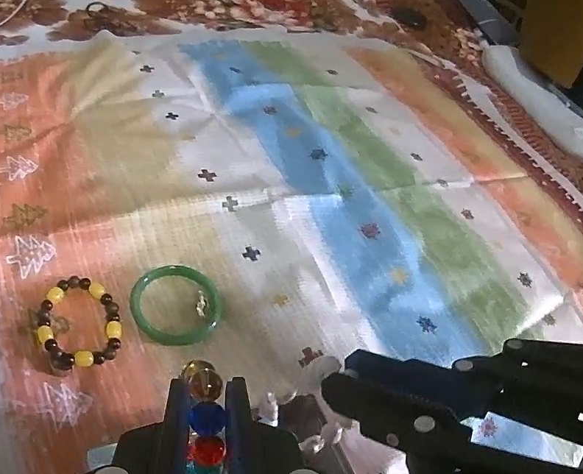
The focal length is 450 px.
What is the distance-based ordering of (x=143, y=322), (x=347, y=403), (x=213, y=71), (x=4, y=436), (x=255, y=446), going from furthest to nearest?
1. (x=213, y=71)
2. (x=143, y=322)
3. (x=4, y=436)
4. (x=347, y=403)
5. (x=255, y=446)

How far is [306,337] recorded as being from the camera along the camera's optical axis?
362 millimetres

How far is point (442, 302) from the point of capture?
0.451 meters

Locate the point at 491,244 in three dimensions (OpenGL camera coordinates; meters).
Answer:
(0.261, -0.004, -0.549)

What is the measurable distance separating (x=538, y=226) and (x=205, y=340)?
54.7 cm

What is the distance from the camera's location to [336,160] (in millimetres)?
545

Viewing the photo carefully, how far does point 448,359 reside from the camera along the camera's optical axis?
40.0cm

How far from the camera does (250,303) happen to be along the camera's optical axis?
37.7 cm

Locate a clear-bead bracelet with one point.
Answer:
[309, 410]

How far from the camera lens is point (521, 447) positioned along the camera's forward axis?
35.8 centimetres

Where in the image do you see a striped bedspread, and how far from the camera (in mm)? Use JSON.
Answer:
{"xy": [125, 181], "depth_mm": 428}

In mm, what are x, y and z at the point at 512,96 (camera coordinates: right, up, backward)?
(562, 355, -999)

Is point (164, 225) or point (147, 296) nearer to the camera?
point (147, 296)

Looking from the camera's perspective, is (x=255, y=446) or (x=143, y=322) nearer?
(x=255, y=446)

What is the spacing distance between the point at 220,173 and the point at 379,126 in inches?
11.73

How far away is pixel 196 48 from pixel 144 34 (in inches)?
3.77

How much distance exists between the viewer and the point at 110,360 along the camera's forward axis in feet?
1.003

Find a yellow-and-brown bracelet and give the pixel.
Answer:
[79, 323]

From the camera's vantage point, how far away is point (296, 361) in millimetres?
349

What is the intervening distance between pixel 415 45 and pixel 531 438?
2.940 feet
